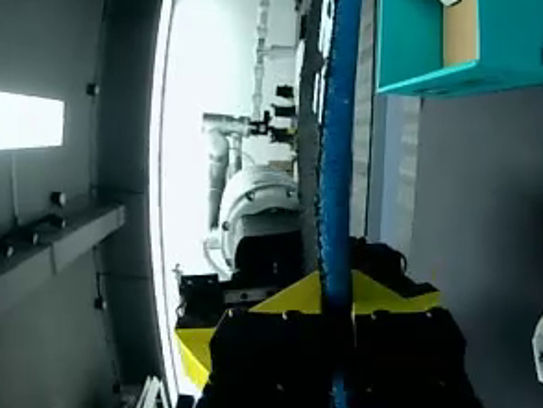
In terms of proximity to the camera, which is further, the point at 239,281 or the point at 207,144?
the point at 207,144

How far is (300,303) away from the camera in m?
0.11

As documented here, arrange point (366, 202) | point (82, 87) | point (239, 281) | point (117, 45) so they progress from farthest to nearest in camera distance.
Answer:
1. point (117, 45)
2. point (82, 87)
3. point (366, 202)
4. point (239, 281)

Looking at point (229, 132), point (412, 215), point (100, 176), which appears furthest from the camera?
point (100, 176)

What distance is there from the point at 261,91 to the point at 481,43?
3864mm

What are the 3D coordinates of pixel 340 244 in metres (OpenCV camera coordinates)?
(0.017, 0.010, 0.096)

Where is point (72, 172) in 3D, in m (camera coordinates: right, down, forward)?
(-2.374, -0.264, 4.192)

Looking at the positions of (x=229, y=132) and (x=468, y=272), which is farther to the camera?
(x=229, y=132)

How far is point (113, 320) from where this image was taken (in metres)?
5.22

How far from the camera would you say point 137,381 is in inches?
212.74

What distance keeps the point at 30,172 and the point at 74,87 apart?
125.6 centimetres

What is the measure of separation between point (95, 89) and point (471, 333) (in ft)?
16.04

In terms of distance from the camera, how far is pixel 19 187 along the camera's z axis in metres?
3.10

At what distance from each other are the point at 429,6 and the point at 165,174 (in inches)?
178.67

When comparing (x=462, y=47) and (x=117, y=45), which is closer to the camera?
(x=462, y=47)

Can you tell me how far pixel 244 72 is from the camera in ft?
14.95

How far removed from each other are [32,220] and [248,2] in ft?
11.70

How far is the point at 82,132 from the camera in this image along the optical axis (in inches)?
170.77

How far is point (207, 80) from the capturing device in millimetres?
4606

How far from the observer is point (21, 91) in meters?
2.95

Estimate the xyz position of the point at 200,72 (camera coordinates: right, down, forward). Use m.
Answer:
(-0.923, -1.589, 4.593)

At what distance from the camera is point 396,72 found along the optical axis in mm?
674

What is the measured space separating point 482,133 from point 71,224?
158.29 inches
